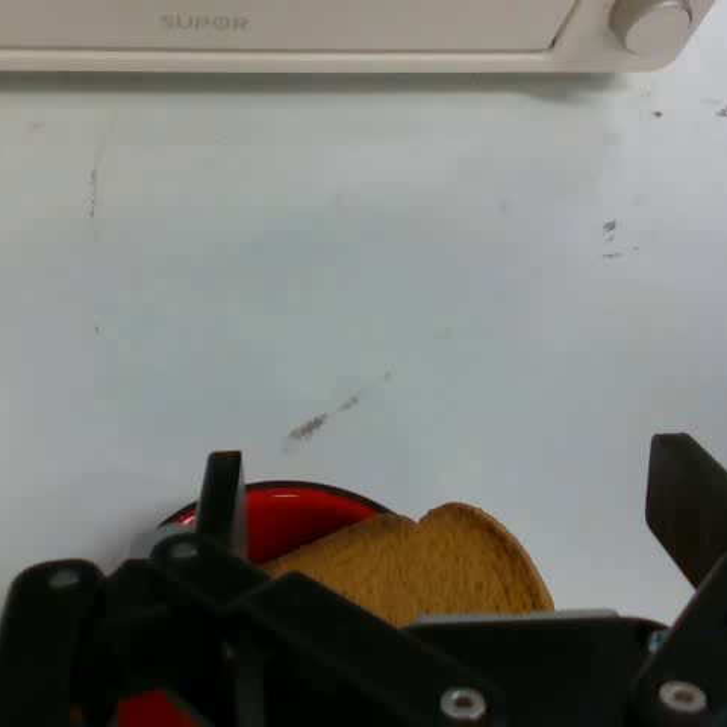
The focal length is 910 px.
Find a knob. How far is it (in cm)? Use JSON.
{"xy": [648, 26], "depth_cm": 50.9}
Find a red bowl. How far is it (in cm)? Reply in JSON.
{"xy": [290, 514], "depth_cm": 37.5}
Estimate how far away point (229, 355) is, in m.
0.465
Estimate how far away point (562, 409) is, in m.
0.480
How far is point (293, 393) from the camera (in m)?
0.461
